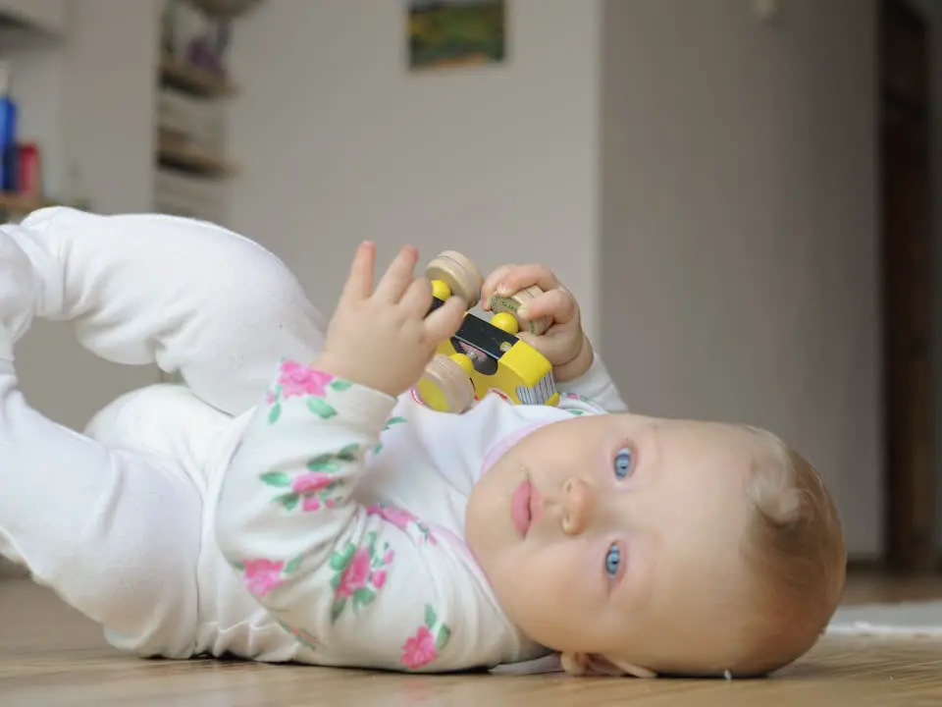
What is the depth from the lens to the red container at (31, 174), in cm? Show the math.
Opposite edges: (30, 142), (30, 198)
Physical size across the view: about 12.9 cm
Size in the image = 198 - 142 = 56 px
Focal length: about 1520 px
Depth = focal length * physical size / size in the image = 1520 * 12.9 / 56 = 350.1 cm
